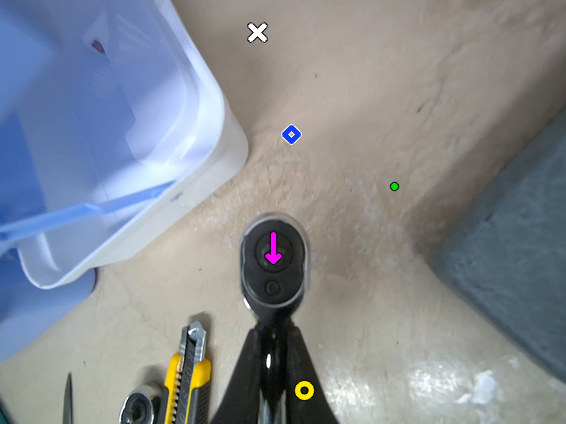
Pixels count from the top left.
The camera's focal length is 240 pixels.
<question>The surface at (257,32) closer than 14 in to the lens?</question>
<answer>Yes.</answer>
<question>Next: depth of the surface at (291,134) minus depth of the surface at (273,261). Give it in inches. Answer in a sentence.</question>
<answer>The surface at (291,134) is farther from the camera than the surface at (273,261) by 3.0 in.</answer>
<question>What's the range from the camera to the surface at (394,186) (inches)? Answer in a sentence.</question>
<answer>The camera is separated from the surface at (394,186) by 5.6 in.</answer>
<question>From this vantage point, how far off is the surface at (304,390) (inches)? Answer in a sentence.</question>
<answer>Seen from the camera, the surface at (304,390) lies at a depth of 2.6 in.</answer>
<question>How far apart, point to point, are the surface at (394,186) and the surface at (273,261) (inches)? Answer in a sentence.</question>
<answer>The distance separating the surface at (394,186) and the surface at (273,261) is roughly 3.7 in.</answer>
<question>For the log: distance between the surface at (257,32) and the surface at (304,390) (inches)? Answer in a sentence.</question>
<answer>The surface at (257,32) and the surface at (304,390) sit about 7.9 in from each other.</answer>
